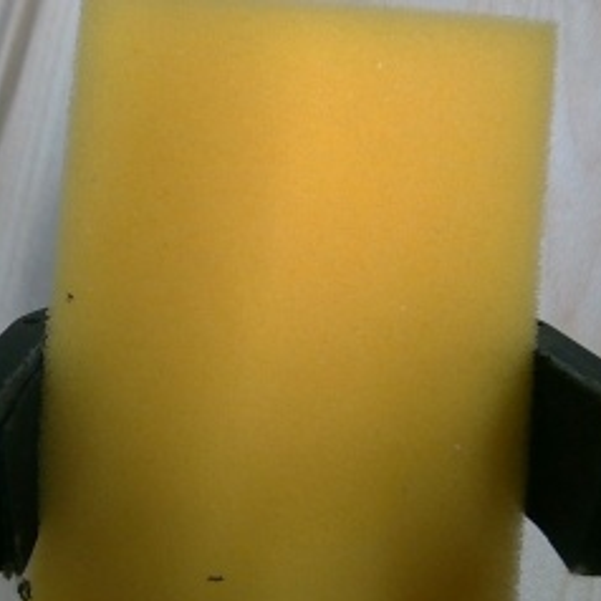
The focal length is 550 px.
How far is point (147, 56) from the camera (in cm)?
6.8
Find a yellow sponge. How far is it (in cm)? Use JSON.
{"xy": [294, 306], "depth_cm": 7.0}
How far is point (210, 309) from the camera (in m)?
0.070
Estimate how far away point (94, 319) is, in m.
0.072
